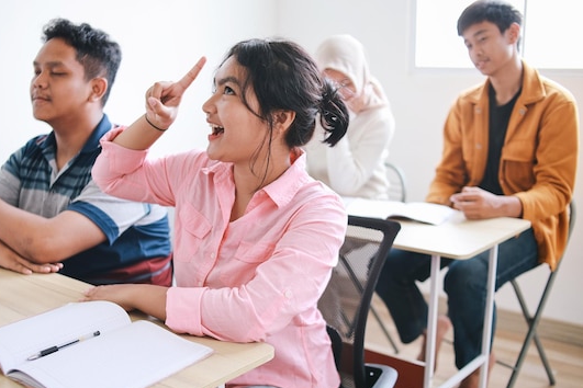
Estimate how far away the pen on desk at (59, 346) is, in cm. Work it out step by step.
Opposite edges: (27, 359), (100, 331)
Actual size ≈ 13.0 cm
Size in pixels = √((100 - 27)² + (359 - 331)²) = 78 px
Focal length ≈ 690 px
Depth = focal length · actual size / size in pixels = 690 · 13.0 / 78 = 115.0 cm
